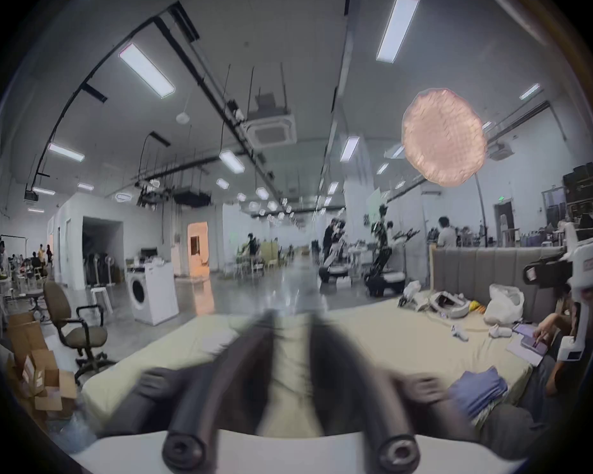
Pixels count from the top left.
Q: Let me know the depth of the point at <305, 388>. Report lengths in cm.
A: 47.4 centimeters
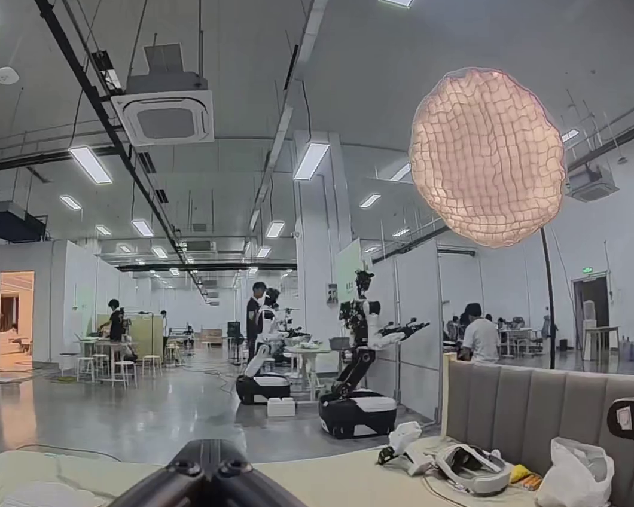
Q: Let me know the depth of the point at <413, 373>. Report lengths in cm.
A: 357.8 centimeters
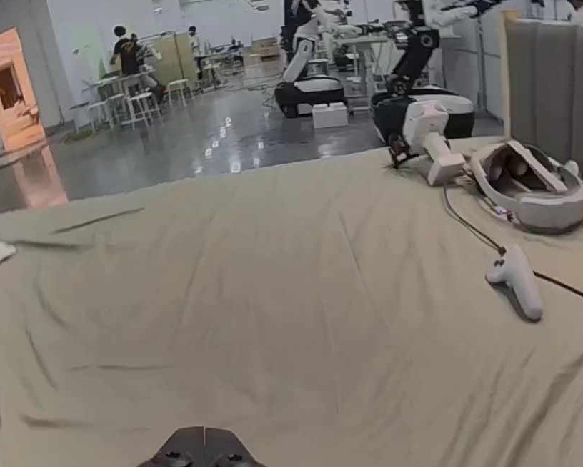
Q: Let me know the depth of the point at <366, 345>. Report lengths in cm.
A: 48.1 centimeters
